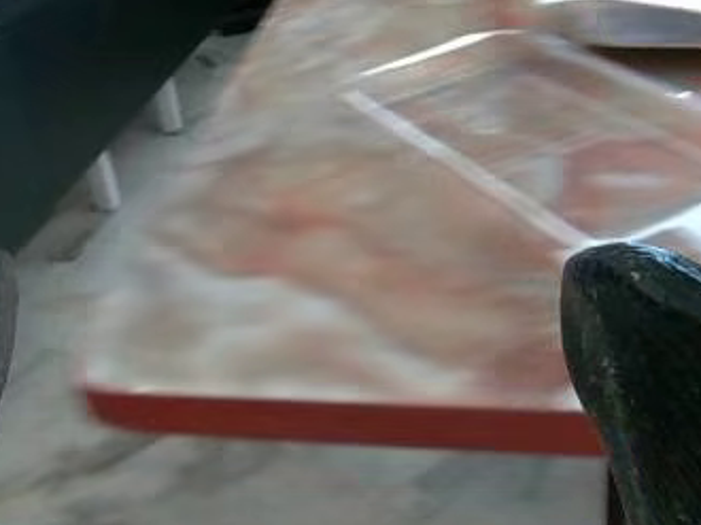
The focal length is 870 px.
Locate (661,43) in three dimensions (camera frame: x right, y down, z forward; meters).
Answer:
(0.145, -0.104, 0.425)

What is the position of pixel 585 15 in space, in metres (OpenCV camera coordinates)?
(0.113, -0.120, 0.433)

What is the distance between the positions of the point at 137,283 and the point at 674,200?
0.21 metres

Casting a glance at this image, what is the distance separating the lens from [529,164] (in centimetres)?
37.9

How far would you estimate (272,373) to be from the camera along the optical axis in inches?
11.42

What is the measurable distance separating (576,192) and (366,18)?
0.26m

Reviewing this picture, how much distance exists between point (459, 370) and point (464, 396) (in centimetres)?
1.1

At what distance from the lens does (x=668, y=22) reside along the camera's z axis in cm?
42.1

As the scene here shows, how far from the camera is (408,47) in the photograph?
507mm

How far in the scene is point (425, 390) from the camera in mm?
278

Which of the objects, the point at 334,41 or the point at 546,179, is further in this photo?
the point at 334,41

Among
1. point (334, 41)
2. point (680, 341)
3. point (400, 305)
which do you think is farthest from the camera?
point (334, 41)

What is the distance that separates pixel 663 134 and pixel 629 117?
0.069 feet

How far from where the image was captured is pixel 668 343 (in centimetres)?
8.4

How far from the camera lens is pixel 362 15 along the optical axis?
1.866 feet

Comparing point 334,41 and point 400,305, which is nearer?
point 400,305

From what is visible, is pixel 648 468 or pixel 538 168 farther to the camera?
pixel 538 168

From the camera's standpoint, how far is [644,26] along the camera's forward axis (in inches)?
16.68

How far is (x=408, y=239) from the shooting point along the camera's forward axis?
1.128ft

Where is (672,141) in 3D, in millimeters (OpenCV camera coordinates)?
(134, -52, 385)

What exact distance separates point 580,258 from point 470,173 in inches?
10.92

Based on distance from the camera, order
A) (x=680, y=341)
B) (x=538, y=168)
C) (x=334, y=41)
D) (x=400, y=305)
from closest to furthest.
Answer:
(x=680, y=341)
(x=400, y=305)
(x=538, y=168)
(x=334, y=41)

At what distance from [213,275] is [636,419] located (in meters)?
0.26
